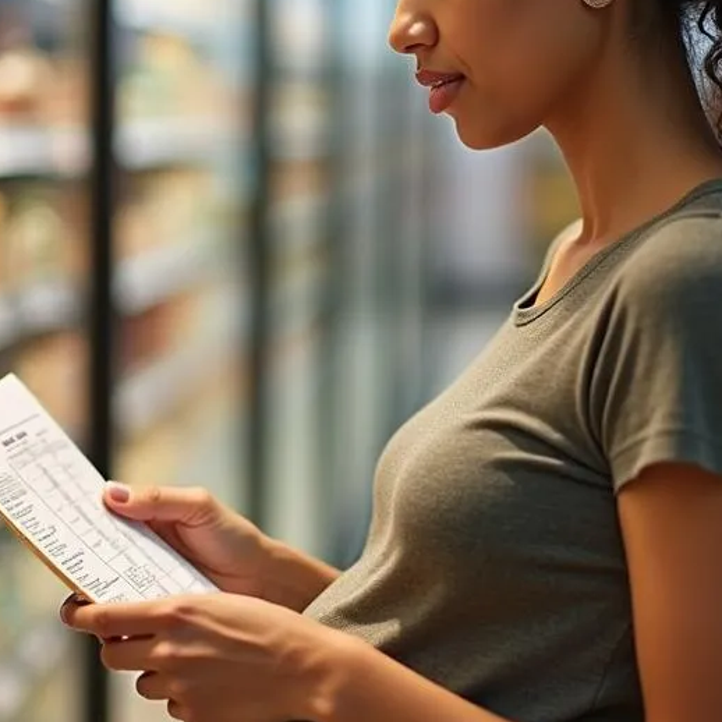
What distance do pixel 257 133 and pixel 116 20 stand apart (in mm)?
1980

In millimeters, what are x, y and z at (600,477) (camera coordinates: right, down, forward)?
(167, 81, 1227)

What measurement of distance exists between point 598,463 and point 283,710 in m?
0.29

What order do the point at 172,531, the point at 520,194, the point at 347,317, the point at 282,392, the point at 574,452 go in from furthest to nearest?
the point at 520,194, the point at 347,317, the point at 282,392, the point at 172,531, the point at 574,452

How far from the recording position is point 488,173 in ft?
58.6

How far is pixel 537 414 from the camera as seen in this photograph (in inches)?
49.5

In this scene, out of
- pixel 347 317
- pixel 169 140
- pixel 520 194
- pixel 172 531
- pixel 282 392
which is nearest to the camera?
pixel 172 531

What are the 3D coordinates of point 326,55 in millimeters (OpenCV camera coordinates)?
(-134, -1200, 6825)

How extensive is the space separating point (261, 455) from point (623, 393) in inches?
149

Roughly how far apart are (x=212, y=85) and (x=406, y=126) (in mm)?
6378

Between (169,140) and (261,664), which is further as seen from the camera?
(169,140)

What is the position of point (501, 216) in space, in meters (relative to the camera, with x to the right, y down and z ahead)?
(1.44, -1.48, 17.88)

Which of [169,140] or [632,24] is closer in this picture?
[632,24]

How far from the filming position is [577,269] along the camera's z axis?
4.49 ft

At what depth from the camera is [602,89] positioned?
132cm

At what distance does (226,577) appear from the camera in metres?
1.60

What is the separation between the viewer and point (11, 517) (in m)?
1.37

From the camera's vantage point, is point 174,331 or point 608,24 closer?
point 608,24

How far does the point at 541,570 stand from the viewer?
1.25m

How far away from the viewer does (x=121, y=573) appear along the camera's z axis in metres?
1.41

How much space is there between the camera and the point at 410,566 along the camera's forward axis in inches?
51.9

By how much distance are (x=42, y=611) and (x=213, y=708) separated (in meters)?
2.00

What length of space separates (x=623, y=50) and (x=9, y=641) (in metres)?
2.06
